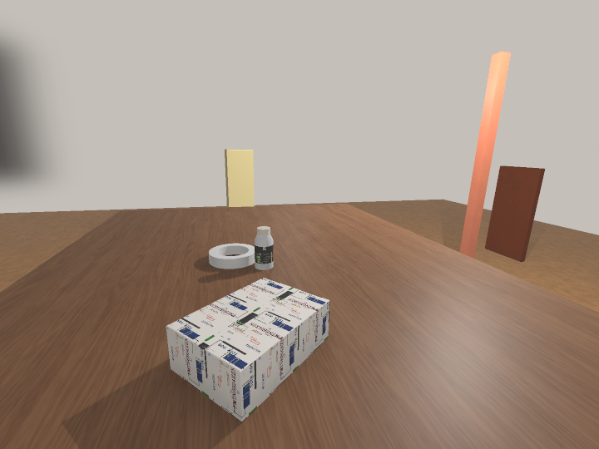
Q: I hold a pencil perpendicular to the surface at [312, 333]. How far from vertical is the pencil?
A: 90 deg.
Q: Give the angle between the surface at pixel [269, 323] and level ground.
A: 0 deg.
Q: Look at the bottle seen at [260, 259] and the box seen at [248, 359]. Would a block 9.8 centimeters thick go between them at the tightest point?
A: Yes.
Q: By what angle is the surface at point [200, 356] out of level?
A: 90 deg.
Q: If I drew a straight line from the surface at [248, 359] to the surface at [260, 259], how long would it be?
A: 36.9 centimeters.
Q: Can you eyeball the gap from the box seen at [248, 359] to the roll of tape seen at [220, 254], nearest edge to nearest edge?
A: 19.4 centimeters.
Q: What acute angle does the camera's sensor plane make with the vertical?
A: 14 deg.
